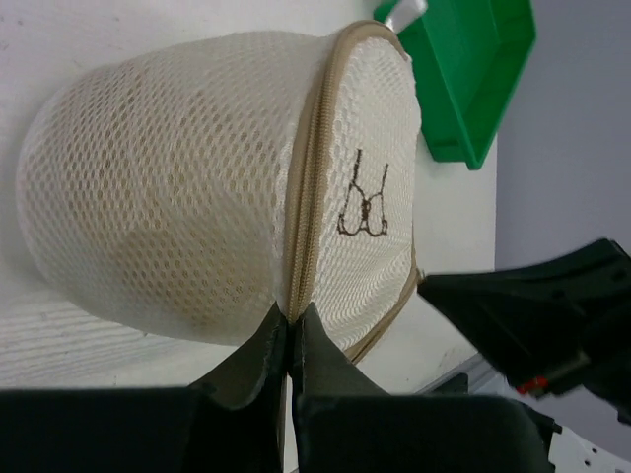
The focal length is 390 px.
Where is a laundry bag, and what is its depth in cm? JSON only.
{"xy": [209, 181], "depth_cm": 13.1}
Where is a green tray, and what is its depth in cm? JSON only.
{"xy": [469, 46], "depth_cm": 60.4}
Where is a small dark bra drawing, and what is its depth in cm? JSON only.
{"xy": [373, 222], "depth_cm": 18.4}
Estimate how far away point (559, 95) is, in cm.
68.4
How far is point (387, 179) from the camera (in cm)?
19.3
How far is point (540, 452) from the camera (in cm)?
3.1
